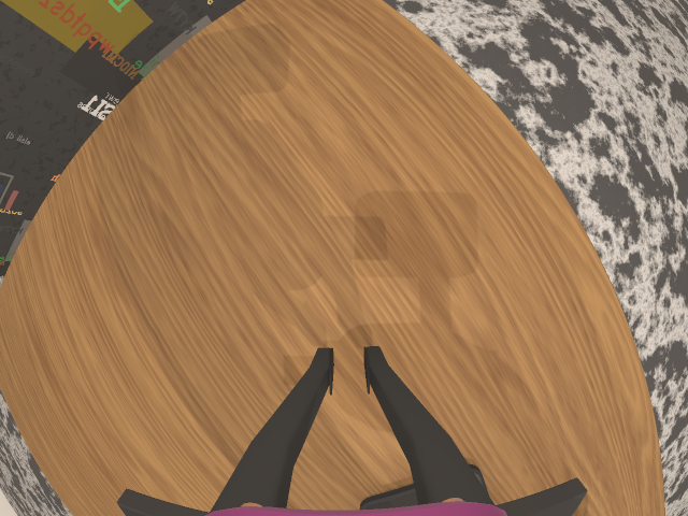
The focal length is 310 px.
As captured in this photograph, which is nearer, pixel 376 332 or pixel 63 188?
pixel 376 332

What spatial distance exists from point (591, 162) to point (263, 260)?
1041mm

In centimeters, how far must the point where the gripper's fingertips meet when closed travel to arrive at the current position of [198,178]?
12.9

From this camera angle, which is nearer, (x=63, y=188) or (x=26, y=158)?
(x=63, y=188)

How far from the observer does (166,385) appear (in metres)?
0.160

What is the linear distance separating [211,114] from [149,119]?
2.08 inches

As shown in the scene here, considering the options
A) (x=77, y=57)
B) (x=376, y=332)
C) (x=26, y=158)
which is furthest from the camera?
(x=26, y=158)

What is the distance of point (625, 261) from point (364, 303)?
1043mm

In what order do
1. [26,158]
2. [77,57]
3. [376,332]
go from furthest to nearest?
[26,158] → [77,57] → [376,332]

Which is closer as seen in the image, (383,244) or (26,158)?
(383,244)

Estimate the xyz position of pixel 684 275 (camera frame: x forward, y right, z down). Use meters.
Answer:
(0.657, 1.301, 0.068)

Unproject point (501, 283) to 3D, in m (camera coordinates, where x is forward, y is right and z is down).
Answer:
(0.144, 0.081, 0.013)

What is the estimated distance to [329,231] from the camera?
154mm

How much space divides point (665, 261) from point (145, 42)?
1.452 metres

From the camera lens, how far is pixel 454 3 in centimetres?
77.8

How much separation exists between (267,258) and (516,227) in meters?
0.132

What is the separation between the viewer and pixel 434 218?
149 mm

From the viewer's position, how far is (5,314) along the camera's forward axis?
0.610ft

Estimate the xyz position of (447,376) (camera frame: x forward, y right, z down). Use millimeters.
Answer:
(145, 54, 61)

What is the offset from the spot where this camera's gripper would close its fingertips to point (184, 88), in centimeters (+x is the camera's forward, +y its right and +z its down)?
(2.6, -11.0, -16.0)

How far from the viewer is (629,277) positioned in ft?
2.274

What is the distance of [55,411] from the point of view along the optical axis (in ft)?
0.570

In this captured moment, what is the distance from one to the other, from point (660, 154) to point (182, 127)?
144.5cm

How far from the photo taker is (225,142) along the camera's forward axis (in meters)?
0.161

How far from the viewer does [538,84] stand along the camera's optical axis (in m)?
0.744
